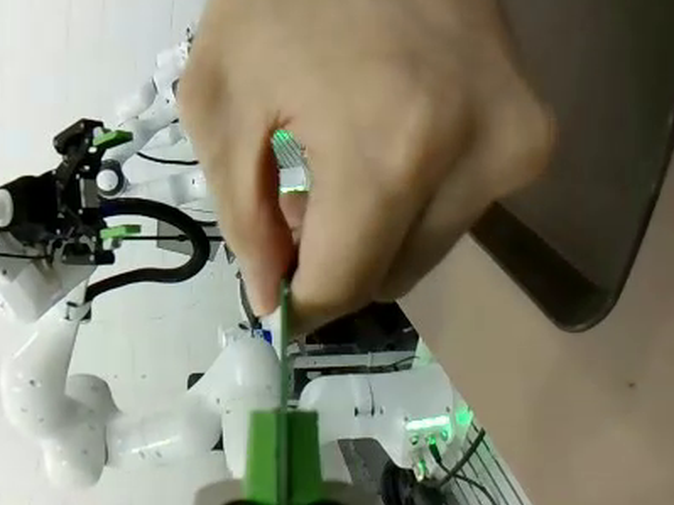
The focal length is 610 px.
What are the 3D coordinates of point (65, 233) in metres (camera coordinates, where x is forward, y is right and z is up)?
(0.598, -0.287, 0.022)

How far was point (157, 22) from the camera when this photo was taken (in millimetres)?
2858

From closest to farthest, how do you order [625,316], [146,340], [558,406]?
[625,316] < [558,406] < [146,340]

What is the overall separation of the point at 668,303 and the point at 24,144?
320.5 cm

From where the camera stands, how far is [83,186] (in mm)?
591

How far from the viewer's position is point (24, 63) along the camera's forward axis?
273.5 cm

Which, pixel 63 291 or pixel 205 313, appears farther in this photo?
pixel 205 313

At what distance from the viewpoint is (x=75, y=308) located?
840mm

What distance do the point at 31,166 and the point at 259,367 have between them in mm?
2576

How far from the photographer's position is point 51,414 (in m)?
0.871

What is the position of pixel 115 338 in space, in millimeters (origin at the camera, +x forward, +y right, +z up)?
(3521, -1352, -526)

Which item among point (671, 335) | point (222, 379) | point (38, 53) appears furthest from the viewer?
point (38, 53)

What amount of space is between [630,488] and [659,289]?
164 millimetres

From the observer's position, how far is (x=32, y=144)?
2.923m

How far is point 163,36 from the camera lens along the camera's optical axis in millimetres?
2893

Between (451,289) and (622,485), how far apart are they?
0.360 metres

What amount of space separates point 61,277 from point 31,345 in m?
0.208

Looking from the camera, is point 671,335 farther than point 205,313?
No

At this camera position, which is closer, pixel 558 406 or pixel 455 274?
pixel 558 406

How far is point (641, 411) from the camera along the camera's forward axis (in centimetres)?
43.5

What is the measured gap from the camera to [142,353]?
359.7 cm

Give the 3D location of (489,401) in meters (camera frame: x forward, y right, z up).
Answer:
(0.664, 0.176, -0.167)

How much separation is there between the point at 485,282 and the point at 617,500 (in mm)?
301
